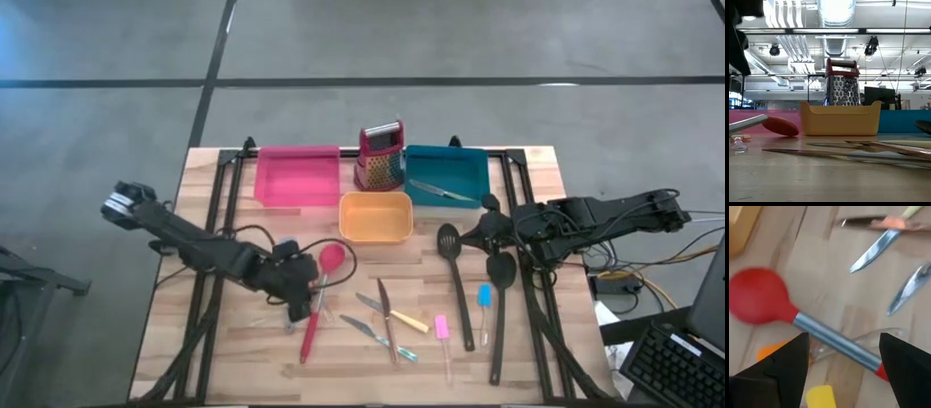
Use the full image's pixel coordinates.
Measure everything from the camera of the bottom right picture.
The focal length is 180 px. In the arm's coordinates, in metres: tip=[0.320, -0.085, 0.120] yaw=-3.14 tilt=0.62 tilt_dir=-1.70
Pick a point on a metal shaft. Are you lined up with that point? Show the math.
Metal shaft: at (833, 339)
Spot straight below the gripper: (830, 348)
Gap right in the picture ≈ 0.002 m
Gap up in the picture ≈ 0.009 m
Picture right, in the arm's axes = (cos(yaw), sin(yaw)) = (cos(-3.14), sin(-3.14)) = (-1.000, -0.002)
Picture up, in the arm's axes = (-sin(yaw), cos(yaw)) = (0.002, -1.000)
Move = gap right × picture right + gap up × picture up = 0.002 × (-1.000, -0.002) + 0.009 × (0.002, -1.000) = (-0.002, -0.009) m
New position = tip + move = (0.320, -0.085) + (-0.002, -0.009) = (0.318, -0.094) m
Distance to move = √((-0.002)² + (-0.009)²) = 0.009 m
Lined up (within 0.02 m)? 0.009 < 0.02, so yes
